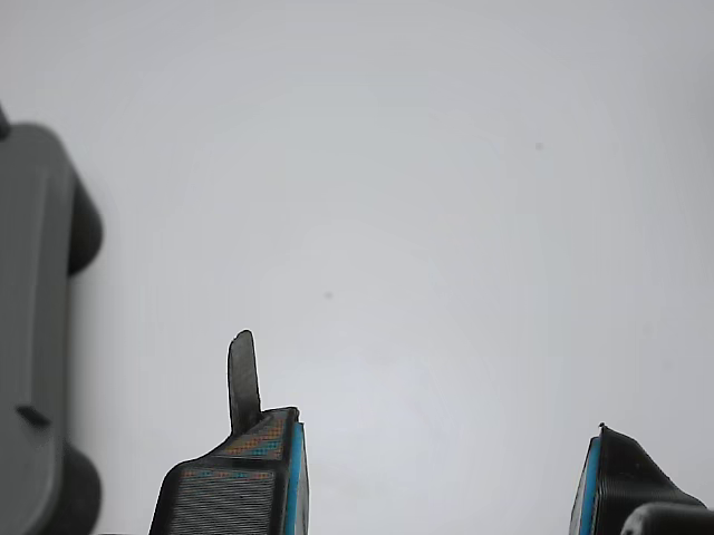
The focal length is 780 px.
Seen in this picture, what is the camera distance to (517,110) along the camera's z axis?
35.7 centimetres

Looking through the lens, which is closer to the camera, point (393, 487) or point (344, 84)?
point (393, 487)

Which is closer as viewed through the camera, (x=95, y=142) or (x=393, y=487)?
(x=393, y=487)

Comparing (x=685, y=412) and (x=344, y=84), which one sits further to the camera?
(x=344, y=84)

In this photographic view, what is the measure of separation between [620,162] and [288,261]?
0.16 meters

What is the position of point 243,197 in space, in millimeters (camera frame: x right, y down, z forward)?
(-56, -39, 336)

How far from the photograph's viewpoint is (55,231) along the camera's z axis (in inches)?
10.18

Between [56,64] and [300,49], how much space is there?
13.9 centimetres

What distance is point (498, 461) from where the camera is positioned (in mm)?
285

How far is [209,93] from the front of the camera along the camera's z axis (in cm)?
36.3

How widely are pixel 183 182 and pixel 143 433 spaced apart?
4.62 inches

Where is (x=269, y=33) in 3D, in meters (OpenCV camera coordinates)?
(-0.052, -0.131, 0.380)

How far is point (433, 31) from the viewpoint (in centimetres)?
38.0

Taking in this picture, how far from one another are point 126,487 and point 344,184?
0.16 m

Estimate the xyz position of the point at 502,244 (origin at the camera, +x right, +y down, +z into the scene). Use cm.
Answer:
(5.7, -1.7, 32.6)

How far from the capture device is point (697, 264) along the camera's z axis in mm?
321

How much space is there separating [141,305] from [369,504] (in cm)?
12.6

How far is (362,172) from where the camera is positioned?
342 mm

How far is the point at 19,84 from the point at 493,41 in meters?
0.26

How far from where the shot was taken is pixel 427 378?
0.984 feet

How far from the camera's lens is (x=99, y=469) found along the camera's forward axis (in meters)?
0.28
